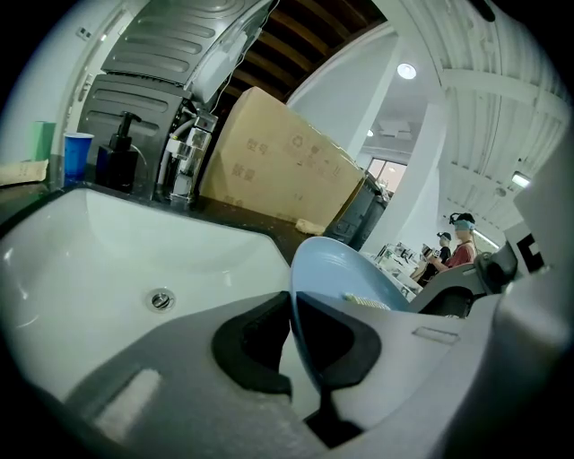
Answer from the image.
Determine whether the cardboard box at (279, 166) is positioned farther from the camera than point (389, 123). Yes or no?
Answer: No.
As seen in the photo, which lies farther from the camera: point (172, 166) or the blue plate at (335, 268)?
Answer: point (172, 166)
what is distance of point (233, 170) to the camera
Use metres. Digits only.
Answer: 0.321
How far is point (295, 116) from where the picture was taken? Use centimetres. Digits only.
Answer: 29.6
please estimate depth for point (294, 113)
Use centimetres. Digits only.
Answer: 29.1
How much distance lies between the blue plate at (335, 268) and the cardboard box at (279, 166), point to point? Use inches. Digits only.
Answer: 12.1
